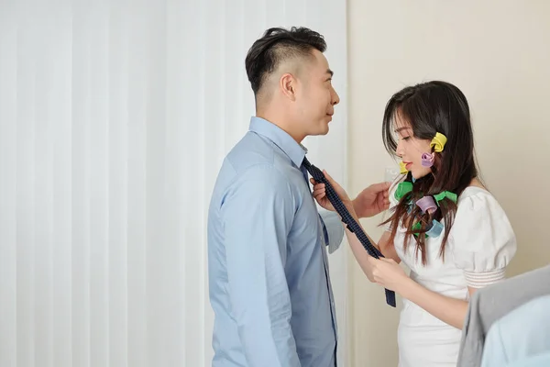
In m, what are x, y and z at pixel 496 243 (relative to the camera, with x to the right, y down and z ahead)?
(0.57, 0.15, 1.49)

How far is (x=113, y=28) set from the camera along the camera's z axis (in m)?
2.44

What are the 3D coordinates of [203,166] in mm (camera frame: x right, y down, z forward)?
(-311, -73, 2525)

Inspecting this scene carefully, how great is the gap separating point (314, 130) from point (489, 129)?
1.12 meters

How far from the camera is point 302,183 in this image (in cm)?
151

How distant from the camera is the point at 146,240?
2475 mm

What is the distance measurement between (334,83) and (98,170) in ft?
3.59

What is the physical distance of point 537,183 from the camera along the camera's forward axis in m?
2.41

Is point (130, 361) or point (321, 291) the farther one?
point (130, 361)

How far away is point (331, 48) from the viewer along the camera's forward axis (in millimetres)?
2607

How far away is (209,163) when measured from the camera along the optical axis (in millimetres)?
2525

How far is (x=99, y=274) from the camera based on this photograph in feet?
8.02

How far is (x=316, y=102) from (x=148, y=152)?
1068mm

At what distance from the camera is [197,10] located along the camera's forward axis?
8.21ft

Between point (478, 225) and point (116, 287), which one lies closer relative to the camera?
point (478, 225)

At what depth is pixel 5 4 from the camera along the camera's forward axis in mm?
2365

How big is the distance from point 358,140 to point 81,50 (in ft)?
4.20

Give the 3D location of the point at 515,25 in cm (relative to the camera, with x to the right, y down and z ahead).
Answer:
(100, -66, 242)

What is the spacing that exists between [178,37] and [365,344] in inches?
64.5

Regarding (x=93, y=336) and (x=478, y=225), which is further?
(x=93, y=336)

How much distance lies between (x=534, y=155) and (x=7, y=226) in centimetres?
217
